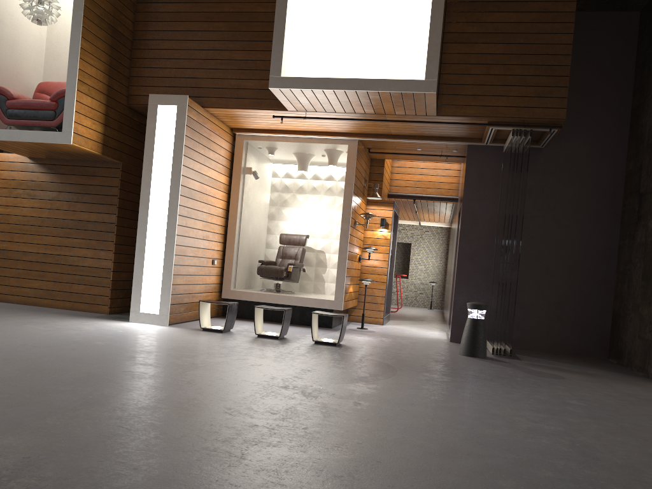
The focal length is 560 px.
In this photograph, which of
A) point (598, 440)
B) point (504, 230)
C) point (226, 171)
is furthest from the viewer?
point (226, 171)

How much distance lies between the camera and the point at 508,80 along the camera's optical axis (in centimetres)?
718

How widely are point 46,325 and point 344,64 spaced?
543cm

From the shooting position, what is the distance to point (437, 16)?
21.1ft

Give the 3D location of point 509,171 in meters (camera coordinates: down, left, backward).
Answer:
(-1.32, -2.41, -7.39)

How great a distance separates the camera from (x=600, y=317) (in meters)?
8.25

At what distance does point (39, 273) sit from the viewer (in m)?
8.45

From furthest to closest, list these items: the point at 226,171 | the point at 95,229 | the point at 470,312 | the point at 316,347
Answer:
the point at 226,171, the point at 95,229, the point at 470,312, the point at 316,347

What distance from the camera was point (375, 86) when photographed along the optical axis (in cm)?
657

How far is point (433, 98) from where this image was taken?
262 inches

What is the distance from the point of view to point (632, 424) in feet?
13.7

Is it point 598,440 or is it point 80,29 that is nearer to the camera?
point 598,440

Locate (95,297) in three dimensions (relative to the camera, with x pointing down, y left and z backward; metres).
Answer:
(0.36, 3.39, -8.27)

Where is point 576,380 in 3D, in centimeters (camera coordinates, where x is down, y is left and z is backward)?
(115, -267, -602)

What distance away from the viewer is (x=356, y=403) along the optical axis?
13.4ft

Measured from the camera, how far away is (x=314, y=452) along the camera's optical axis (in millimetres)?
2905

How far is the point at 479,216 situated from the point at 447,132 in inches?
54.4

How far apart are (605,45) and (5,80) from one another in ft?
28.2

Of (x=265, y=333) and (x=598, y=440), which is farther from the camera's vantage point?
(x=265, y=333)

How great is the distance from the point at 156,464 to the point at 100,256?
6.35m

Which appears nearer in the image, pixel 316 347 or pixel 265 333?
pixel 316 347

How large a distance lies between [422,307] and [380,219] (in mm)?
8116

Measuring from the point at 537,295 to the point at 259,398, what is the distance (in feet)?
18.9
